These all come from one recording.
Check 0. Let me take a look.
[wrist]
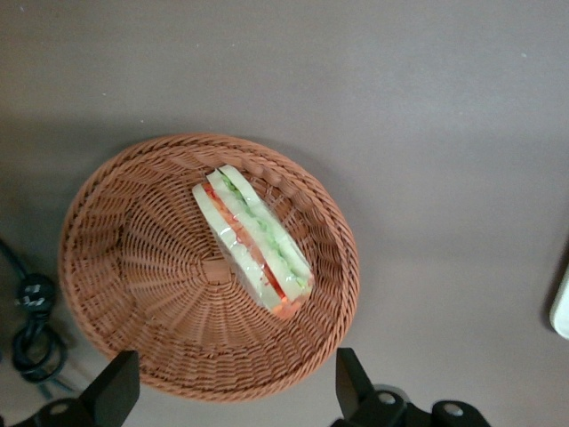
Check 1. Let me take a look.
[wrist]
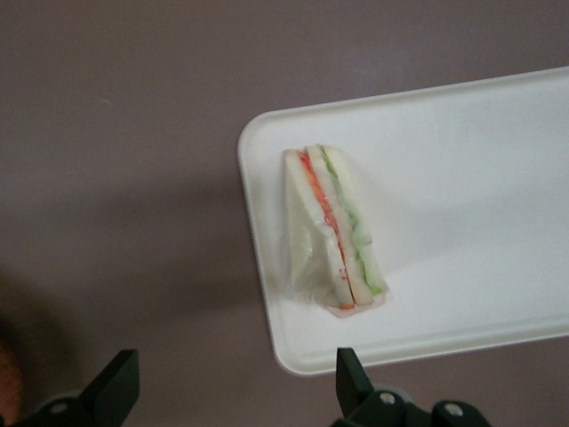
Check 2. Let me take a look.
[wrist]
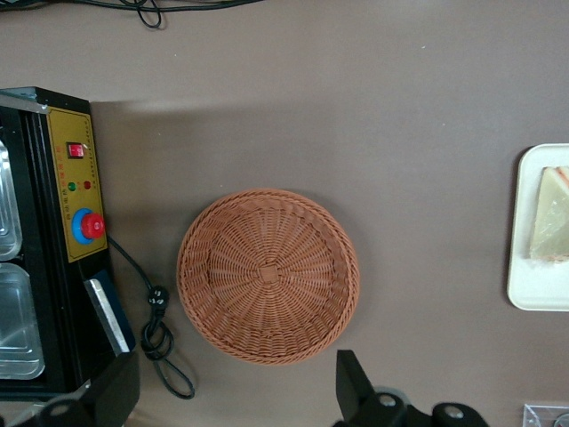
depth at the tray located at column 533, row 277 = 56 centimetres
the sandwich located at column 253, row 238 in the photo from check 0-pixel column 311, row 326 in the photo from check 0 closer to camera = the sandwich located at column 253, row 238 in the photo from check 0
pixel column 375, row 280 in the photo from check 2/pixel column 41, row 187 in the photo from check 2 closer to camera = pixel column 41, row 187 in the photo from check 2
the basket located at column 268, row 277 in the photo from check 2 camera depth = 59 centimetres
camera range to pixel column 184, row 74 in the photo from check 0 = 33 centimetres
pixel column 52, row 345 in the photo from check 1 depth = 35 centimetres
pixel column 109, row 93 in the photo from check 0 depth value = 34 centimetres
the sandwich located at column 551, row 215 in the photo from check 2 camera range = 54 centimetres
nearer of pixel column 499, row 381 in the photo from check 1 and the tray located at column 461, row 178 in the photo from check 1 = the tray located at column 461, row 178 in the photo from check 1
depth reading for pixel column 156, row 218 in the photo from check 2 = 61 centimetres
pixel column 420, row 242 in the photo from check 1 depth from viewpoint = 34 centimetres
